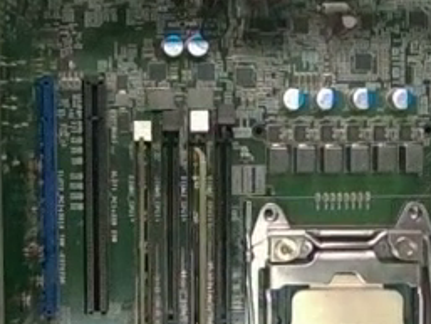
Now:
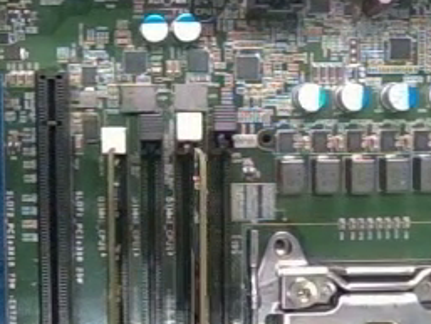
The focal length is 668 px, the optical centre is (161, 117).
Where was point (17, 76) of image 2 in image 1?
[67, 82]
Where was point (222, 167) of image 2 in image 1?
[224, 152]
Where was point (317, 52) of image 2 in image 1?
[298, 64]
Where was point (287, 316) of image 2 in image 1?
[274, 267]
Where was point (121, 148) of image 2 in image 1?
[148, 137]
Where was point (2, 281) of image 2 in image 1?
[55, 239]
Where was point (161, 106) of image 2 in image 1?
[178, 105]
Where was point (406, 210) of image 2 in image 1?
[367, 187]
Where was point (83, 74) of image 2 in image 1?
[117, 81]
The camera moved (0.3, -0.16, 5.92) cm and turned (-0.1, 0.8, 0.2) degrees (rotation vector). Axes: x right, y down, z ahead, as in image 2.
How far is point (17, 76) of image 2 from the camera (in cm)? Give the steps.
In image 1: (67, 82)
Lens distortion: small
With the camera's turn undone = (67, 82) rotated by (0.1, -0.8, -0.2) degrees = (57, 81)
Parallax in x = 57 - 17 = 40 px
Pixels from centre = 57 - 161 = -104 px
Depth = (focal length × move right - pixels from centre × move ahead) / parallax = (668 × 0.3 - (-104) × 5.92) / 40 = (200.4 - (-615.68)) / 40 = 816.08 / 40 = 20.4 cm
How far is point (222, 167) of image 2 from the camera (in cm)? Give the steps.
In image 1: (224, 152)
Lens distortion: small
With the camera's turn undone = (224, 152) rotated by (0.1, -0.8, -0.2) degrees = (215, 151)
Parallax in y = 151 - 167 = -16 px
Pixels from centre = 151 - 117 = 34 px
Depth = (focal length × move down - pixels from centre × move ahead) / parallax = (668 × (-0.16) - 34 × 5.92) / (-16) = (-106.88 - 201.28) / (-16) = -308.16 / (-16) = 19.3 cm
